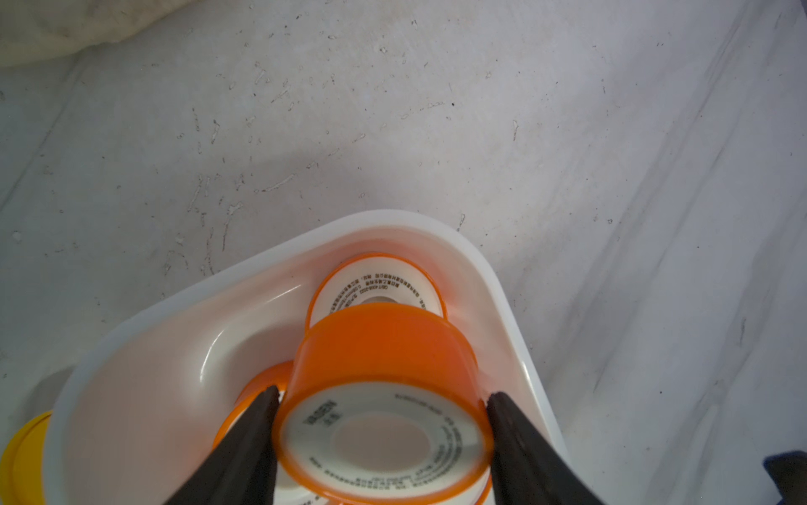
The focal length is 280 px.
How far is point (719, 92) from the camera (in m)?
0.21
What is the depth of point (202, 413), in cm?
14.6
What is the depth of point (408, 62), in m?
0.17
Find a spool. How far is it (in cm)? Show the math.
Location: (385, 395)
Edge pixels: (281, 404), (484, 404)
Apparent size = 484 - 281 = 203 px
True size ~ 5.6 cm
Distance = focal length * true size / apparent size = 280 * 5.6 / 203 = 7.7 cm
